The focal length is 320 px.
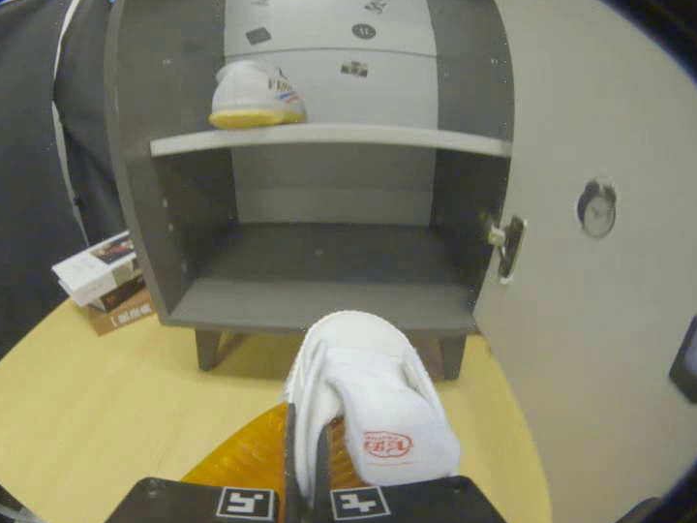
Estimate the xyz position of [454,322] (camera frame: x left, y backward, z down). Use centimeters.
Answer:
(-11.1, -31.0, 6.8)

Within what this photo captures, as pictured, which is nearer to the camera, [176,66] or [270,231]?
[176,66]

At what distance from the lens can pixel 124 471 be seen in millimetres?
203

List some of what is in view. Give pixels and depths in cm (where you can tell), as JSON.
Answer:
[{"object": "white shoe", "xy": [371, 404]}, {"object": "pale wooden floor", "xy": [95, 404], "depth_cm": 28.2}, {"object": "grey shoe cabinet", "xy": [172, 170], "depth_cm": 29.6}]

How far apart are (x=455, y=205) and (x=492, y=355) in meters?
0.263

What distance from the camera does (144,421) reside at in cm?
27.9

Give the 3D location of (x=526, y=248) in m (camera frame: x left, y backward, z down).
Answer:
(-0.145, -0.229, -0.015)

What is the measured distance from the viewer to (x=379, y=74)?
0.422 m

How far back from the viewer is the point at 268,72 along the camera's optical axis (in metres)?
0.221

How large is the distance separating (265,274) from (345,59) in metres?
0.405

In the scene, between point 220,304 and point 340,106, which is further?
point 340,106

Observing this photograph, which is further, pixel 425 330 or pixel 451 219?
pixel 451 219

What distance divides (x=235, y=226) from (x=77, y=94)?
81.1 cm

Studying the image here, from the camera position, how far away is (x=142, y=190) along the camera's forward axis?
244 millimetres

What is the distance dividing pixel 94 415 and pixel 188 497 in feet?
1.280

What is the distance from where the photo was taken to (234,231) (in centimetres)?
49.9

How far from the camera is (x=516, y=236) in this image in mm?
238

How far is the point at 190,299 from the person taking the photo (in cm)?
32.3
